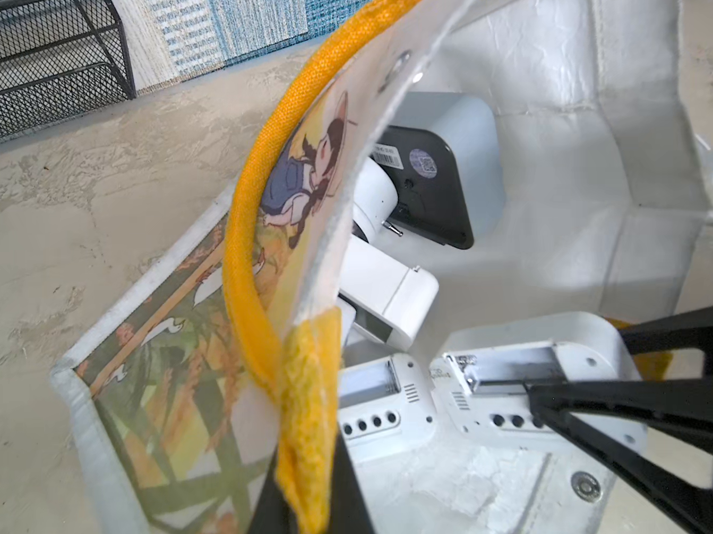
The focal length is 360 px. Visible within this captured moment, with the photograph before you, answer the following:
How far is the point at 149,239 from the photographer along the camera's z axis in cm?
35.0

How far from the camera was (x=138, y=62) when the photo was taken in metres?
0.422

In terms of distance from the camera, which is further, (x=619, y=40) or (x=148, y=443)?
(x=148, y=443)

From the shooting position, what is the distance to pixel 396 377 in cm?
25.2

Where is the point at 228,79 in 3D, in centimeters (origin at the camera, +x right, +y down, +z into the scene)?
(-17.3, -23.6, 44.6)

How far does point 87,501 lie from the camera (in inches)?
10.23

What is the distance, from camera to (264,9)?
1.454ft

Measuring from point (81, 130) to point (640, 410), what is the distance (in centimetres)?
57.3

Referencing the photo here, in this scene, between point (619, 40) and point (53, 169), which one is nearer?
point (619, 40)

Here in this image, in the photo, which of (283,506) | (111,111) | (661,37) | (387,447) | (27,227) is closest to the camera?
(283,506)

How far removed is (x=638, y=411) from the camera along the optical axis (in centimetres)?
15.5

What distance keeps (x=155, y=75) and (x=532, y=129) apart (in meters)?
0.465

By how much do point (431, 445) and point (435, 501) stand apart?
0.032 metres

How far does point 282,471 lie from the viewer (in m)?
0.069

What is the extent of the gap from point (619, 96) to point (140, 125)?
0.473 metres

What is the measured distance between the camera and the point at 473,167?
22.2cm

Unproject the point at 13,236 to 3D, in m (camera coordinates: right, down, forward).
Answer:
(-0.376, -0.030, 0.349)

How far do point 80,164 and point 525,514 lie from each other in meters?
0.536

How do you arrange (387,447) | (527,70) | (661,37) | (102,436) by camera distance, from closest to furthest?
(661,37), (527,70), (387,447), (102,436)

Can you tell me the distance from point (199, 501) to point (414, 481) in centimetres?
15.4

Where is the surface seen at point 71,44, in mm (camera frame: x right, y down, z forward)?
(-316, -232, 347)

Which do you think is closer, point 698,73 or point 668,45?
point 668,45

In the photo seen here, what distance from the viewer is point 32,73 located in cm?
34.3
